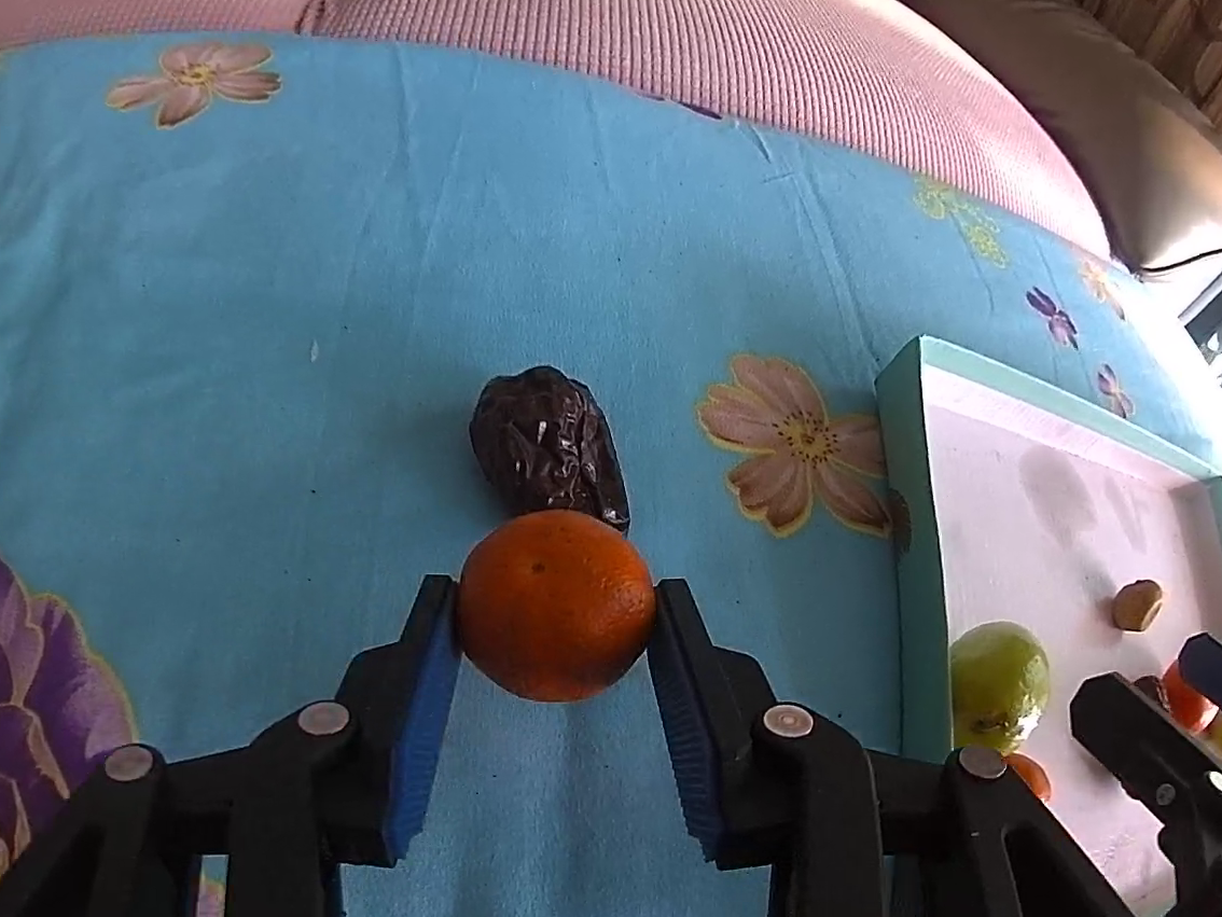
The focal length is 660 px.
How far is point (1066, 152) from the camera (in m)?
0.519
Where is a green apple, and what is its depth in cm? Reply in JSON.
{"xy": [999, 669], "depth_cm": 14.3}
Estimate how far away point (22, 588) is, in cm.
13.4
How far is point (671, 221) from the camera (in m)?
0.266
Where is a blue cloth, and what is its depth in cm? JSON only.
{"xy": [191, 373], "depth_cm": 18.2}
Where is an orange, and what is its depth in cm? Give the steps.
Pixel: (556, 596)
Opposite edges: (457, 605), (654, 605)
Size in pixels = 654 - 457 = 197 px
True size ≈ 3.4 cm
Distance = focal length * true size / size in pixels = 660 * 3.4 / 197 = 11.4 cm
